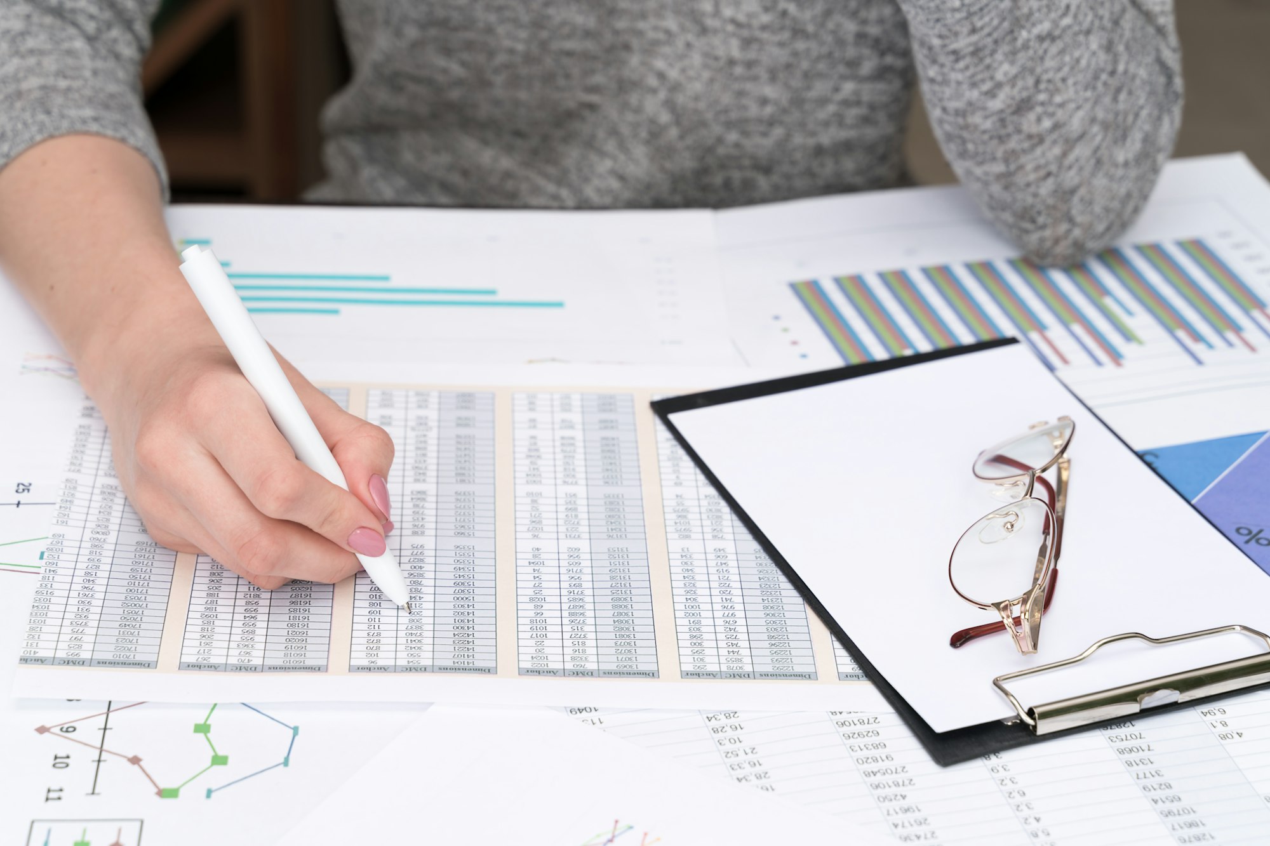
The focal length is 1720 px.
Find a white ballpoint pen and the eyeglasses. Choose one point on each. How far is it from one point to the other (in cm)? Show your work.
White ballpoint pen: pixel (277, 394), depth ≈ 54.9 cm
Eyeglasses: pixel (1015, 536), depth ≈ 58.9 cm
Offset in the image plane ≈ 25.0 cm
Depth offset = 58.9 - 54.9 = 4.0 cm
Straight-line distance = √(offset in the image plane² + depth offset²) = √(25.0² + 4.0²) = 25.3 cm
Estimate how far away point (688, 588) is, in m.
0.578
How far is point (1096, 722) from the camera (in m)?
0.535
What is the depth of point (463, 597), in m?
0.567
